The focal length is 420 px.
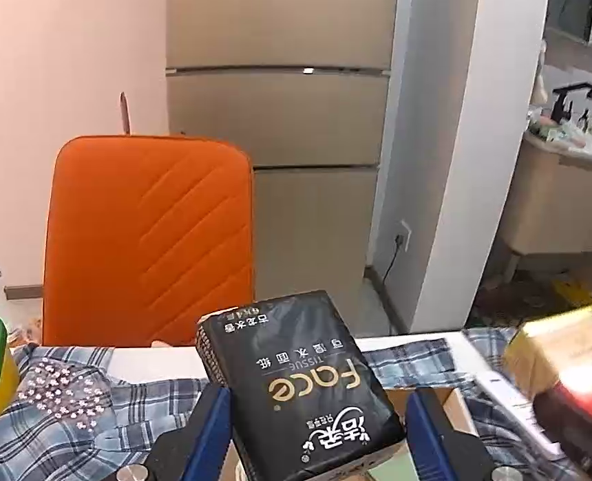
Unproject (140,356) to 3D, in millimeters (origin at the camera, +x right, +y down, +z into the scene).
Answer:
(-177, 127, 442)

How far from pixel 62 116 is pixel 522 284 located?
2154 millimetres

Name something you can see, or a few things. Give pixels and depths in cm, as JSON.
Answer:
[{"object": "plaid shirt", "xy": [40, 466], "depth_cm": 26.6}, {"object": "orange chair", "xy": [149, 254], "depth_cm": 60.4}, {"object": "black tissue pack", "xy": [309, 393], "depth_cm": 11.3}, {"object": "tall beige fridge", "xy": [283, 32], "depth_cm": 85.8}]

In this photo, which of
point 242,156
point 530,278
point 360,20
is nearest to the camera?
point 242,156

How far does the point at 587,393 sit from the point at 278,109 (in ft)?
2.983

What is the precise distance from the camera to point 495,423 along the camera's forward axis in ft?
1.174

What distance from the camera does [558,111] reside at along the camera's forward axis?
1.488 m

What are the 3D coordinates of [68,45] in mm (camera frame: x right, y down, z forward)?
(-781, -690, 1197)

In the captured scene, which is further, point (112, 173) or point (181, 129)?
point (181, 129)

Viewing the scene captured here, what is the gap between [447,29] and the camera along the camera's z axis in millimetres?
1107

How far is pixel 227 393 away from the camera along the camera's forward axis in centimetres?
10.5

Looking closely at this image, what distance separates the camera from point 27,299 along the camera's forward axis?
1.633 meters

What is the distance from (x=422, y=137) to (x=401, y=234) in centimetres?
37.6

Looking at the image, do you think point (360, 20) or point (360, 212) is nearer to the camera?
point (360, 20)

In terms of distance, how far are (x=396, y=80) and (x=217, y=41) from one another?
2.747 feet

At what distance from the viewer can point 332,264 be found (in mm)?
1186

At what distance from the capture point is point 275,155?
100.0 centimetres

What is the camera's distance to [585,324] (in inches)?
6.04
